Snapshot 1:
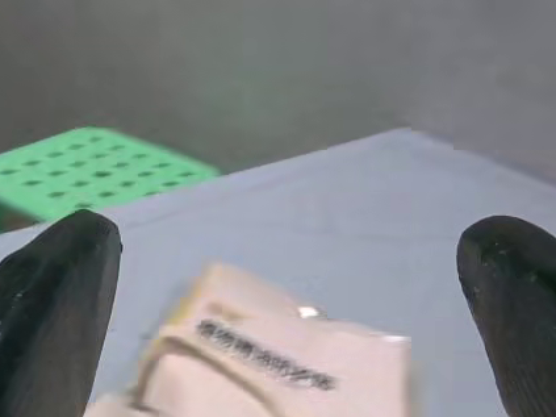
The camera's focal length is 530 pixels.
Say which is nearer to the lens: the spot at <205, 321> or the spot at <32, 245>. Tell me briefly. It's the spot at <32, 245>.
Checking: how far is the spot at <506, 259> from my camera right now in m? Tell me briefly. Looks like 0.088 m.
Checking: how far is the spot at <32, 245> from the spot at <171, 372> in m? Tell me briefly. Approximately 0.142 m.
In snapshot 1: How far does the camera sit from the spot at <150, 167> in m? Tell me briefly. 0.739 m, roughly.
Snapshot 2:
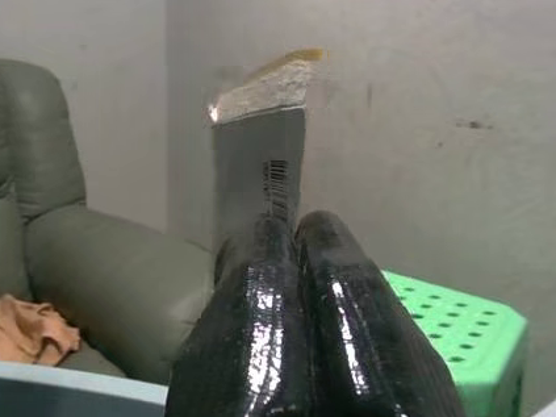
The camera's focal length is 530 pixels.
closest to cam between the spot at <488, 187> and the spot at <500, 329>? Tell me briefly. the spot at <500, 329>
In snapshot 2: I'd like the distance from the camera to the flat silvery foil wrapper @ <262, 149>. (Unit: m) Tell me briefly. About 0.113 m from the camera.
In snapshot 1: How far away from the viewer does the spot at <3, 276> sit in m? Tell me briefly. Close to 0.069 m.
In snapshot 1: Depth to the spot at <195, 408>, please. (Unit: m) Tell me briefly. Approximately 0.197 m.
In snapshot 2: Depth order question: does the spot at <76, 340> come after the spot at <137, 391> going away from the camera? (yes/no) yes
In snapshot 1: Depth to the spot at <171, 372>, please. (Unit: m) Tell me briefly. That's 0.207 m.
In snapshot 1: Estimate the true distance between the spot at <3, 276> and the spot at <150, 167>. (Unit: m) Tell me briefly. 0.688 m or so.
